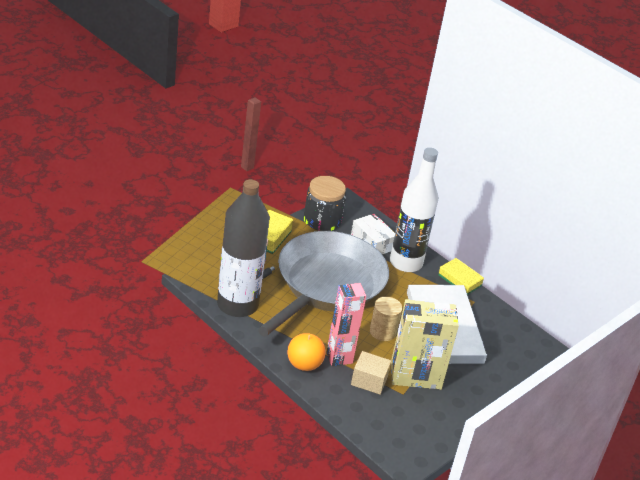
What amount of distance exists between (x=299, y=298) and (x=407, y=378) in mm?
284

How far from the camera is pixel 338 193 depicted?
8.735ft

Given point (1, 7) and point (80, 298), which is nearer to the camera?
point (80, 298)

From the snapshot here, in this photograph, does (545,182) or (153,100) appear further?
(153,100)

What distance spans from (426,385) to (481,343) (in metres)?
0.170

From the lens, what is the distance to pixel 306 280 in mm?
2567

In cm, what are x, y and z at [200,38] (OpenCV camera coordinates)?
(-51.2, -86.3, 508.2)

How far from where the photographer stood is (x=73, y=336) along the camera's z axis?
11.837 ft

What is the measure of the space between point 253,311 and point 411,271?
1.282 feet

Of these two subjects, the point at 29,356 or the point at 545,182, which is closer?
the point at 545,182

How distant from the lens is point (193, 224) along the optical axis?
2.673 m

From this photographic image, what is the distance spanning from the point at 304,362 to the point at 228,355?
4.383 ft

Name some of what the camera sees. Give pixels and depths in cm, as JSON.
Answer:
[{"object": "box", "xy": [374, 232], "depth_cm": 266.2}, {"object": "sponge", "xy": [461, 275], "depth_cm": 261.5}]

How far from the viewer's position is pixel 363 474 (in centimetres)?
333.3

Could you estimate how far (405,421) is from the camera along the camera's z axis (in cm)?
229.1

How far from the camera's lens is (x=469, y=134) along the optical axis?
285.1 centimetres

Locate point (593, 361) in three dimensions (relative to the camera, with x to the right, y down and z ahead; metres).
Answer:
(0.503, 0.224, 2.183)

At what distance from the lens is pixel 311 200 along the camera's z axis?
8.761 feet
